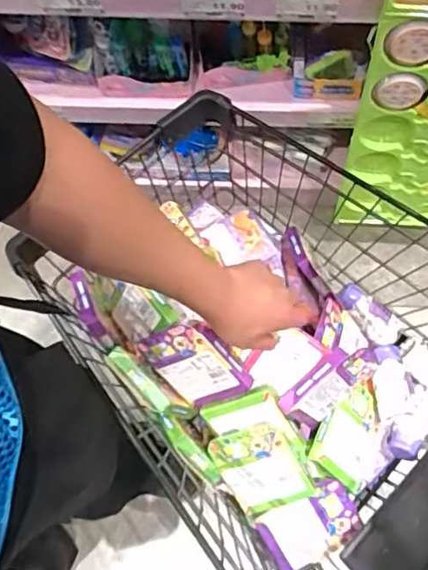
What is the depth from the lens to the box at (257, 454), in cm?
68.2
